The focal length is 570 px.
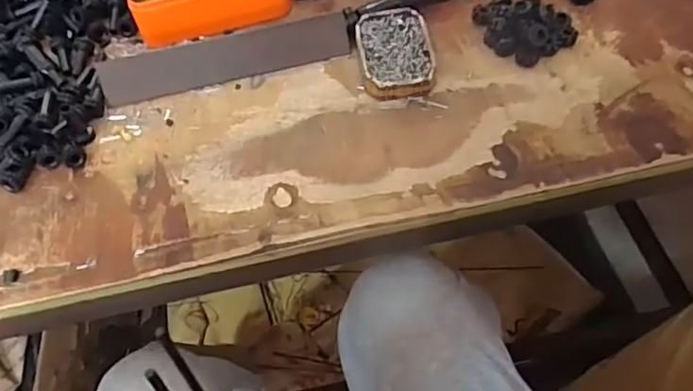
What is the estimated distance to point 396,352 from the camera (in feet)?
1.445

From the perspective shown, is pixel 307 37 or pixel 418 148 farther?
pixel 307 37

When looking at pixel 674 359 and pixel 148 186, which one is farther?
pixel 674 359

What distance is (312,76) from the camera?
0.493 m

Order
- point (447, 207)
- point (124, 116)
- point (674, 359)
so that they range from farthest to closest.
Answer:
point (674, 359) > point (124, 116) > point (447, 207)

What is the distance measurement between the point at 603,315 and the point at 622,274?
114 millimetres

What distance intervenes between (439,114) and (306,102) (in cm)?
11.2

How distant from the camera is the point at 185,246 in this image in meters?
0.411

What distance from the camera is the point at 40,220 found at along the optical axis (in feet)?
1.398

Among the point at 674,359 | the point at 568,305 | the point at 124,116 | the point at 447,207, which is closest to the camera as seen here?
the point at 447,207

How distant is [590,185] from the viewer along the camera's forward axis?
42.5cm

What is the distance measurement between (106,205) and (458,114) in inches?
11.40

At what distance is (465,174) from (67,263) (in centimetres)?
30.4

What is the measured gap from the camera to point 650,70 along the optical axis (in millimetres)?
474

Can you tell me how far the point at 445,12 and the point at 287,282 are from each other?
0.732 meters

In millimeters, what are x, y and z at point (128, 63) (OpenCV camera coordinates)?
(-192, -116, 492)

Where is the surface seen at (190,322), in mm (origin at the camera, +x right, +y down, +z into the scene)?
(-303, 246, 1087)

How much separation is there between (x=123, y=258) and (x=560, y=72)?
379mm

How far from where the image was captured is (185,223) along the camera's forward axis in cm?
42.2

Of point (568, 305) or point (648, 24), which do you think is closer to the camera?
point (648, 24)

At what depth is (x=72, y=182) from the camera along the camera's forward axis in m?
0.444

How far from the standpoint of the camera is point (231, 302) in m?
1.105

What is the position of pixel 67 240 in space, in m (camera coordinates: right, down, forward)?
(-0.210, 0.034, 0.418)
